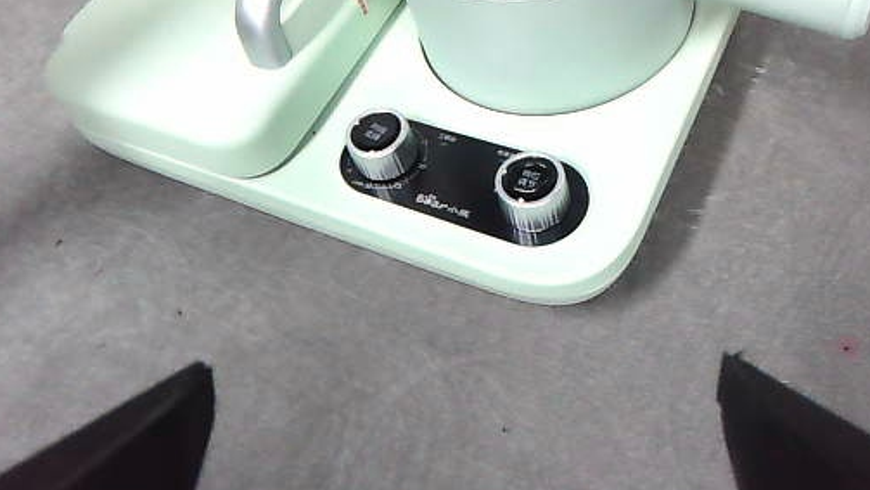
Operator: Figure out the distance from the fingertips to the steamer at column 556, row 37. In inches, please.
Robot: 10.2
